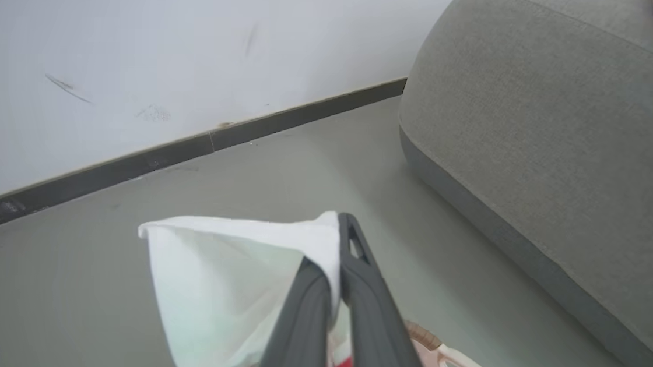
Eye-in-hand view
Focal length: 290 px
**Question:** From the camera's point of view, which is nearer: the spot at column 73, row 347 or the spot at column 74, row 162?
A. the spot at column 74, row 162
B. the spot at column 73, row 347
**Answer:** B

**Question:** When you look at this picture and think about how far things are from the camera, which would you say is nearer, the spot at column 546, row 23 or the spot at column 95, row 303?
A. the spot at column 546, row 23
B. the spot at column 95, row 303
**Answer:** A

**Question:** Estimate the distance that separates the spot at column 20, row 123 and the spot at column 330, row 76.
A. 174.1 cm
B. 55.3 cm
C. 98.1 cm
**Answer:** B

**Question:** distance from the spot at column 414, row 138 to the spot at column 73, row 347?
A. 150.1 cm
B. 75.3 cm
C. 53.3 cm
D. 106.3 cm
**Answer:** C

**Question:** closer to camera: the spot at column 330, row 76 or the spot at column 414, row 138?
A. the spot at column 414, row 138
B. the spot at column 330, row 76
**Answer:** A

